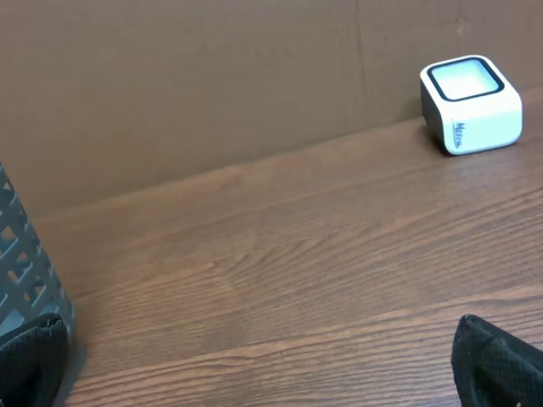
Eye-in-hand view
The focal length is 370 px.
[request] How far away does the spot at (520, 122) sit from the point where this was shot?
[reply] 45.3 centimeters.
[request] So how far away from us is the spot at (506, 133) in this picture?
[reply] 45.8 centimeters.
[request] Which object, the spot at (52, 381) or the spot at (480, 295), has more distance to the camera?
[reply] The spot at (480, 295).
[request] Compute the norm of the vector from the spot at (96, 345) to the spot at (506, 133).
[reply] 51.6 centimeters.
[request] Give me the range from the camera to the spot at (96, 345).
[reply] 33.9 centimeters.
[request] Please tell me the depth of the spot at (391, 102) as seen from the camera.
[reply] 60.6 centimeters.
